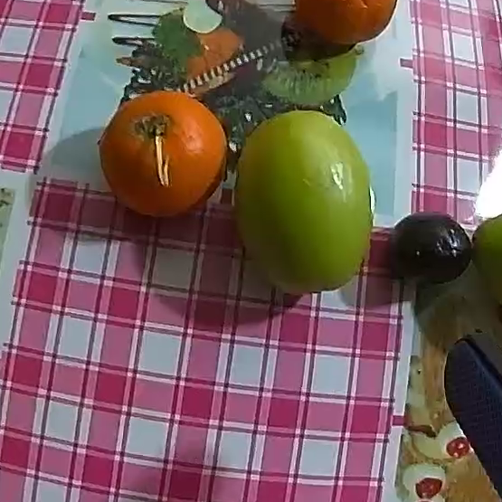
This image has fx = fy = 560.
Does the orange near [163, 148] measure less than 2 cm from side to side? Answer yes or no.
Answer:
no
Width of the green fruit near [303, 184] please. Report lengths in centimeters. Leave out the unit.
Answer:
3.6
Depth to the green fruit near [303, 184], please. Report lengths in centimeters. Leave out the unit.
Answer:
14.0
Find the distance between the orange near [163, 148] and the green fruit near [303, 184]. Report lengths in centimeters. Leave out the unit.
Answer:
3.8
